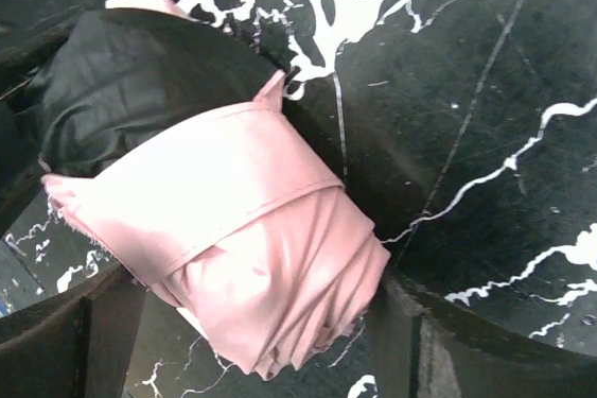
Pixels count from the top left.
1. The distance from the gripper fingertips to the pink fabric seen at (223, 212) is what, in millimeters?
45 millimeters
